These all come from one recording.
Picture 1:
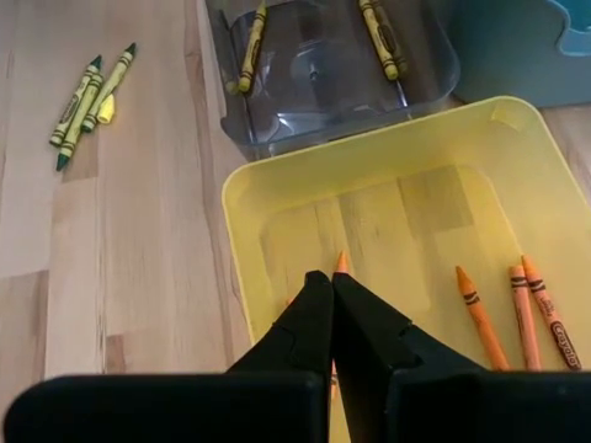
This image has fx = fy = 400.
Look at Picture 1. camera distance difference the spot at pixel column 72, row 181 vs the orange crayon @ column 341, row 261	5.1 centimetres
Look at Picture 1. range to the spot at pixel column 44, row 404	3.4 centimetres
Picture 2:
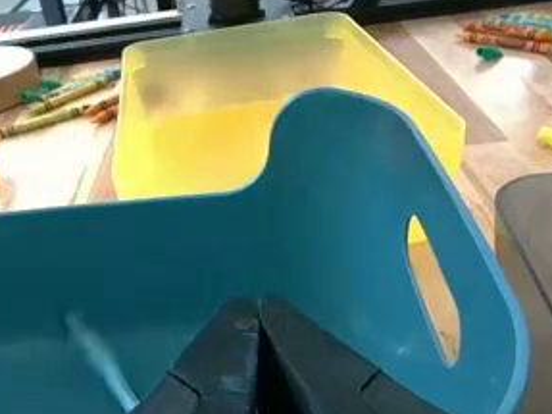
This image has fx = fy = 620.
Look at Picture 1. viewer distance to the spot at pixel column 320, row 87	32.1 centimetres
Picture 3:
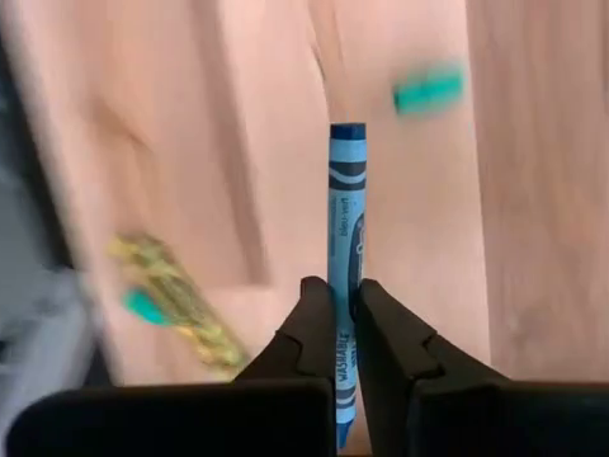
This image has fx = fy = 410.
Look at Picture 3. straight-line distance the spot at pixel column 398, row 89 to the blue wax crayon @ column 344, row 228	7.8 centimetres
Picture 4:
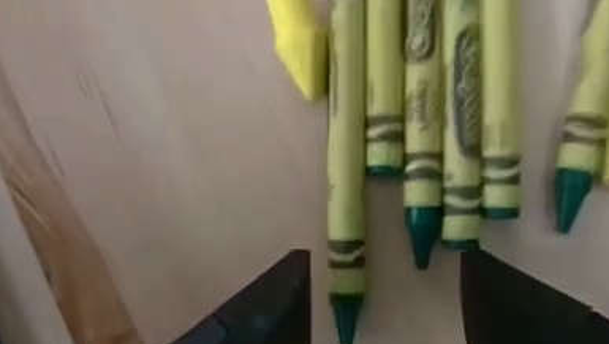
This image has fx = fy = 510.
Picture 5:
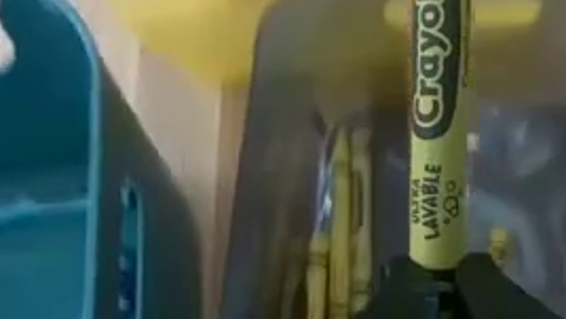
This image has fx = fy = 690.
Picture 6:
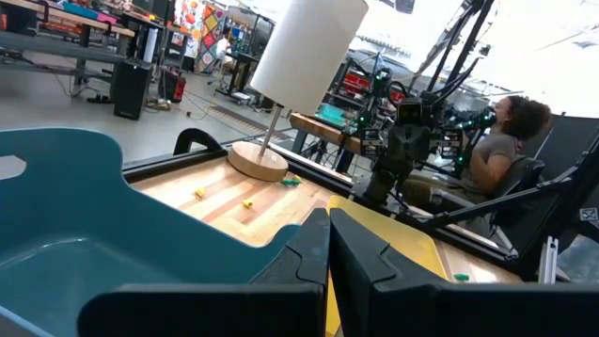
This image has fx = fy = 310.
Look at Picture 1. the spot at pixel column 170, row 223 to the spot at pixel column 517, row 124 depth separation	6.2 centimetres
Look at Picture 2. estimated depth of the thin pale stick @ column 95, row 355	29.5 centimetres
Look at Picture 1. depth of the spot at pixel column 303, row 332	7.0 centimetres
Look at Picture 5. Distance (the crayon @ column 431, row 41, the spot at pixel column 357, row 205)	19.6 centimetres
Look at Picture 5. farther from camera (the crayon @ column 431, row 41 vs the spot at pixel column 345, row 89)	the spot at pixel column 345, row 89
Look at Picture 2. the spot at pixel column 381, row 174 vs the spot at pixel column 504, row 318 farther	the spot at pixel column 381, row 174
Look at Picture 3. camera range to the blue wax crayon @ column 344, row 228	9.4 centimetres
